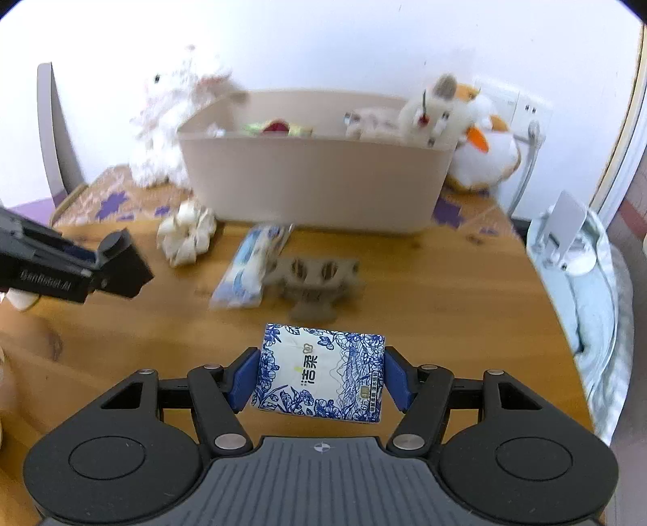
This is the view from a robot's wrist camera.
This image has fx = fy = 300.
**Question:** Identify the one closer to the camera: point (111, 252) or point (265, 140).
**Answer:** Closer: point (111, 252)

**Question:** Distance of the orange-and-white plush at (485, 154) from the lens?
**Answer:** Maybe 34.9cm.

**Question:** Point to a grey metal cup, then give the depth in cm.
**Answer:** I don't see a grey metal cup.

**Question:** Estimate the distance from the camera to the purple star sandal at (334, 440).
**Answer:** I'd need a view that shows the purple star sandal, and this one doesn't.

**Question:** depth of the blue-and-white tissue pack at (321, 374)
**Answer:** Estimated at 12.7cm.

